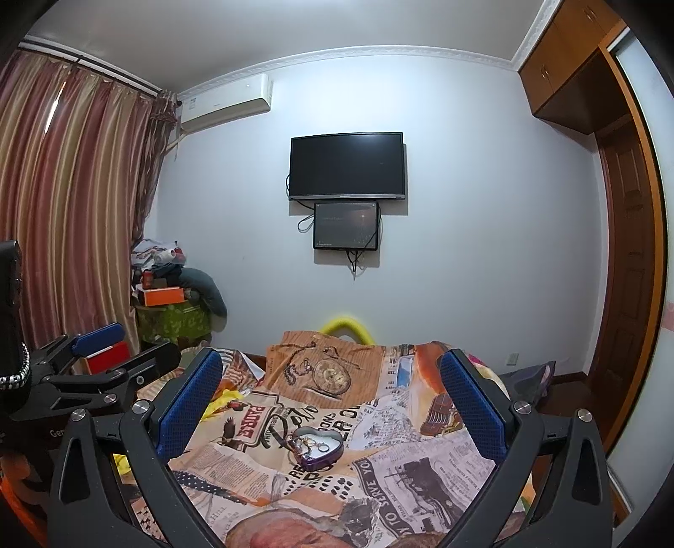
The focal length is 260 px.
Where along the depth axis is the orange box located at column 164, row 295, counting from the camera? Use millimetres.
It's 1422 millimetres away.
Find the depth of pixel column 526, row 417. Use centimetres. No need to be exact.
6 centimetres, roughly.
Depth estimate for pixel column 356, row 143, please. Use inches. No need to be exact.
Pixel column 356, row 143 sits about 57 inches away.
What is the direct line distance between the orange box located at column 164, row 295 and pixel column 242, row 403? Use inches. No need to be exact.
It comes to 48 inches.
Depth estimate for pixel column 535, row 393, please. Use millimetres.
It's 1104 millimetres away.
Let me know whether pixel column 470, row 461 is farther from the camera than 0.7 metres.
no
